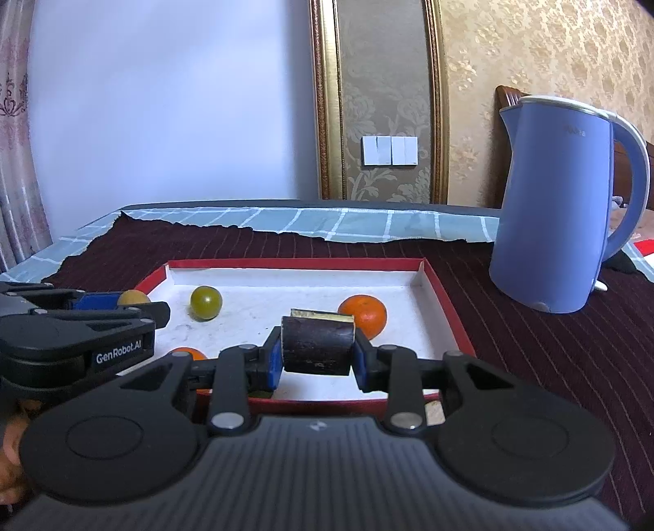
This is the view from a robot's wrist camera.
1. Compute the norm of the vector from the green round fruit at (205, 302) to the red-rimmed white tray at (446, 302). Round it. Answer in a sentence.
The green round fruit at (205, 302) and the red-rimmed white tray at (446, 302) sit about 22 cm from each other.
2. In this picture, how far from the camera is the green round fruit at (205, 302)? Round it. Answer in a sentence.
From where the picture was taken, the green round fruit at (205, 302) is about 28 cm away.
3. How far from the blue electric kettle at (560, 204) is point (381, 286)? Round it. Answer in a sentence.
Point (381, 286) and the blue electric kettle at (560, 204) sit about 22 cm from each other.
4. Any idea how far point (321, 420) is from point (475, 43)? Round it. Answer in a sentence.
Point (475, 43) lies at a distance from point (321, 420) of about 116 cm.
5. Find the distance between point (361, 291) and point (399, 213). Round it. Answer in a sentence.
Point (399, 213) lies at a distance from point (361, 291) of about 27 cm.
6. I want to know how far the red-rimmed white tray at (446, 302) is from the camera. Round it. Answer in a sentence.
In this image, the depth of the red-rimmed white tray at (446, 302) is roughly 25 cm.
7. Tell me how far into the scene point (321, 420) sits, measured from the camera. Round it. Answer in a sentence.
Point (321, 420) lies at roughly 6 cm from the camera.
